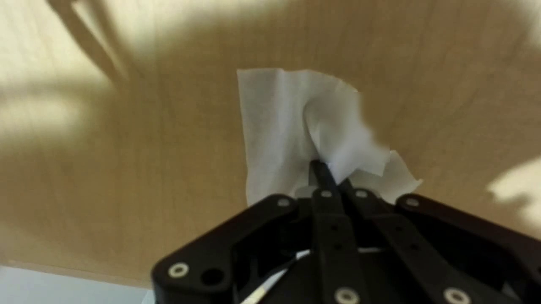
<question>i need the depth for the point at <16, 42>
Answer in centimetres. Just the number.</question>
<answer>16</answer>
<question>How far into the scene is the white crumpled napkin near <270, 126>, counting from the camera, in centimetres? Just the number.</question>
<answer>16</answer>
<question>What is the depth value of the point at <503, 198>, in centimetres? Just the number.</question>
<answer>17</answer>
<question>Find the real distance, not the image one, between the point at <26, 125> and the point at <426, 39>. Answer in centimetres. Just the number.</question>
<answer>22</answer>
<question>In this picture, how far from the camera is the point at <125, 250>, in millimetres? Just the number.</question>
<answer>234</answer>
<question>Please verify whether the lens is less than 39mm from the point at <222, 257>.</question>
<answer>no</answer>
